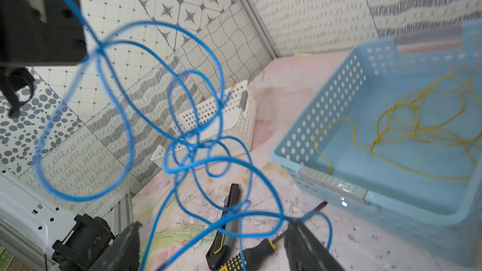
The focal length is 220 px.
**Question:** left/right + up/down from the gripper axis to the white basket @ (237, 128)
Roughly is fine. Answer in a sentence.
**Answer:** To center the white basket @ (237, 128) on the tool axis, the gripper moves 5 cm to the right and 17 cm down.

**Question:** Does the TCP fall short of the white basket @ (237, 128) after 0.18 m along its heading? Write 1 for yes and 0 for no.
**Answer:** 1

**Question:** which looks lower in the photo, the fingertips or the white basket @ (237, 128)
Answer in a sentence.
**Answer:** The fingertips are lower in the photo.

